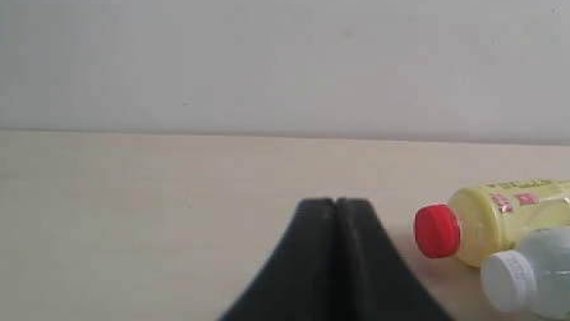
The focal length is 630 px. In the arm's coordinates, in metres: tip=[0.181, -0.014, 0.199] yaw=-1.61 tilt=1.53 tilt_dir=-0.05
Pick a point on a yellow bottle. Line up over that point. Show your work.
Yellow bottle: pixel (482, 221)
Spot straight below the gripper: below the picture
Gap right in the picture ≈ 0.133 m
Gap up in the picture ≈ 0.309 m
Picture right, in the arm's axes = (cos(yaw), sin(yaw)) = (cos(-1.61), sin(-1.61)) = (-0.039, -0.999)
Picture up, in the arm's axes = (-sin(yaw), cos(yaw)) = (0.999, -0.039)
Move = gap right × picture right + gap up × picture up = 0.133 × (-0.039, -0.999) + 0.309 × (0.999, -0.039) = (0.304, -0.145) m
New position = tip + move = (0.181, -0.014) + (0.304, -0.145) = (0.485, -0.159) m
Distance to move = √(0.304² + (-0.145)²) = 0.337 m
Lined up already (within 0.02 m)? 0.337 ≥ 0.02, so no
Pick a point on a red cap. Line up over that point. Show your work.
Red cap: pixel (436, 228)
Spot straight below the gripper: below the picture
Gap right in the picture ≈ 0.099 m
Gap up in the picture ≈ 0.310 m
Picture right, in the arm's axes = (cos(yaw), sin(yaw)) = (cos(-1.61), sin(-1.61)) = (-0.039, -0.999)
Picture up, in the arm's axes = (-sin(yaw), cos(yaw)) = (0.999, -0.039)
Move = gap right × picture right + gap up × picture up = 0.099 × (-0.039, -0.999) + 0.310 × (0.999, -0.039) = (0.306, -0.111) m
New position = tip + move = (0.181, -0.014) + (0.306, -0.111) = (0.487, -0.125) m
Distance to move = √(0.306² + (-0.111)²) = 0.326 m
Lined up already (within 0.02 m)? 0.326 ≥ 0.02, so no
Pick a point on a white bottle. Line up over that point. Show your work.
White bottle: pixel (564, 273)
Spot straight below the gripper: below the picture
Gap right in the picture ≈ 0.176 m
Gap up in the picture ≈ 0.252 m
Picture right, in the arm's axes = (cos(yaw), sin(yaw)) = (cos(-1.61), sin(-1.61)) = (-0.039, -0.999)
Picture up, in the arm's axes = (-sin(yaw), cos(yaw)) = (0.999, -0.039)
Move = gap right × picture right + gap up × picture up = 0.176 × (-0.039, -0.999) + 0.252 × (0.999, -0.039) = (0.245, -0.186) m
New position = tip + move = (0.181, -0.014) + (0.245, -0.186) = (0.426, -0.200) m
Distance to move = √(0.245² + (-0.186)²) = 0.308 m
Lined up already (within 0.02 m)? 0.308 ≥ 0.02, so no
